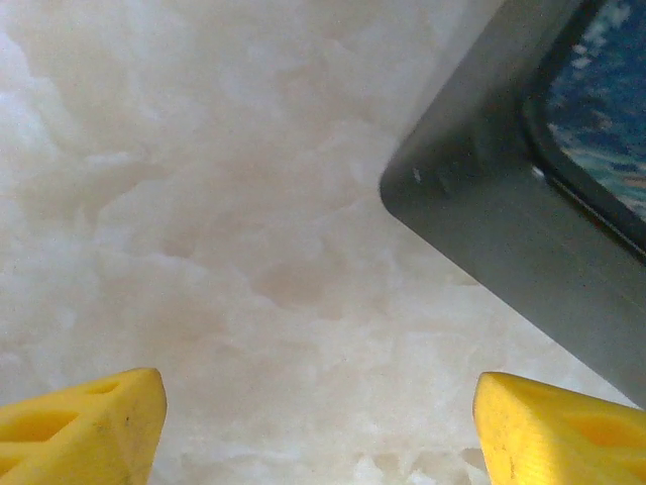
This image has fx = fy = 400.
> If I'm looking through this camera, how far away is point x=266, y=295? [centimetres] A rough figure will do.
Approx. 14 centimetres.
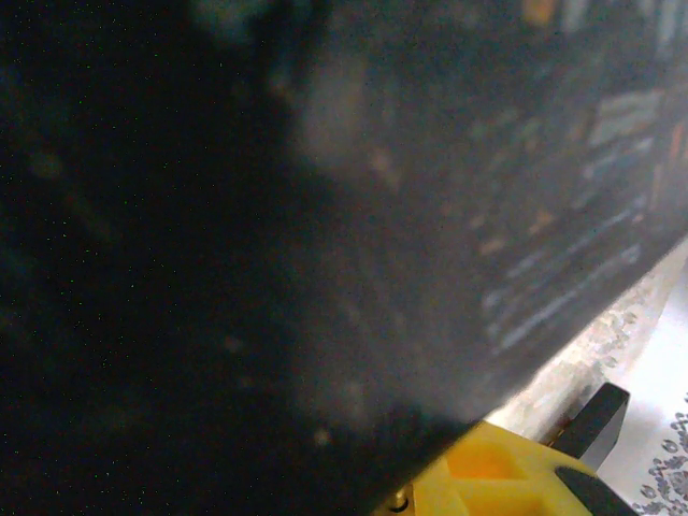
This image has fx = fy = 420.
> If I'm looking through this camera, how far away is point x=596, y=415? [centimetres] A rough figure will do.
Approx. 32 centimetres.
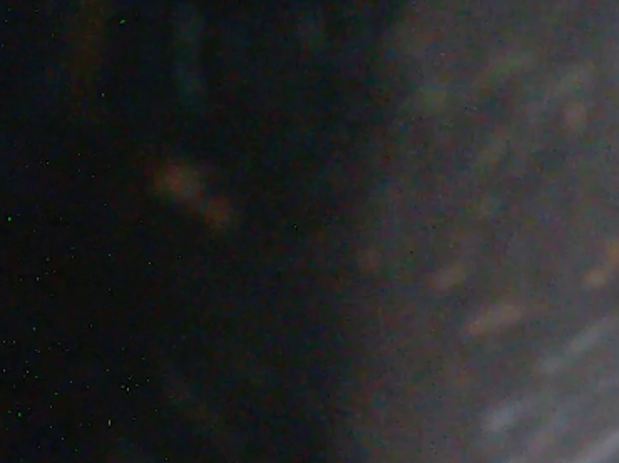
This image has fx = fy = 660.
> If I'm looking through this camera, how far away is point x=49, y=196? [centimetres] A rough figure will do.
Approx. 3 centimetres.
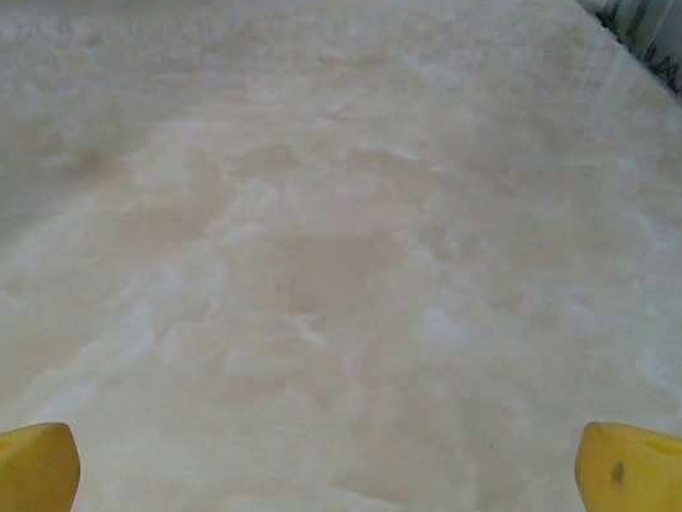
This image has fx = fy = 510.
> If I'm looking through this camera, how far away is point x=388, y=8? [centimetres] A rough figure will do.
Approx. 39 centimetres.
